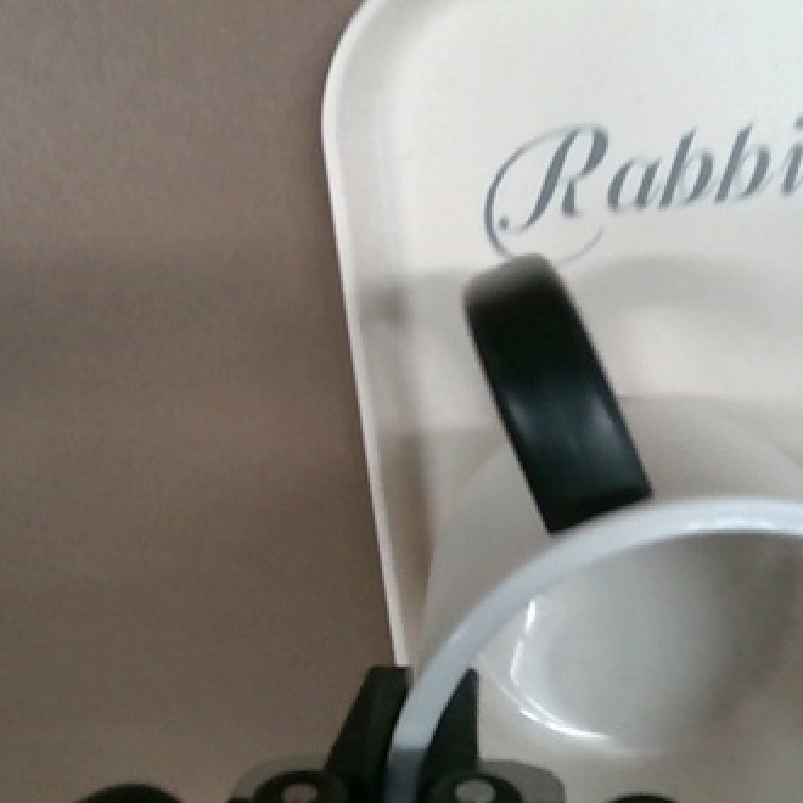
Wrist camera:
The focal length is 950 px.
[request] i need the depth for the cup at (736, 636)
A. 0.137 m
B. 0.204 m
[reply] B. 0.204 m
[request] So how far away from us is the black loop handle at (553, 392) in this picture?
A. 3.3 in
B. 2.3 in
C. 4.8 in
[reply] C. 4.8 in
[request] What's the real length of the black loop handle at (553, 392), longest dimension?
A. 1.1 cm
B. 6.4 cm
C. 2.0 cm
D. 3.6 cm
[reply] D. 3.6 cm
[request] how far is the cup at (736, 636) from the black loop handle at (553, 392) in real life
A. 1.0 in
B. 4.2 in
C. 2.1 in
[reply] B. 4.2 in
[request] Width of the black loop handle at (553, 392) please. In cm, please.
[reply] 1.5 cm
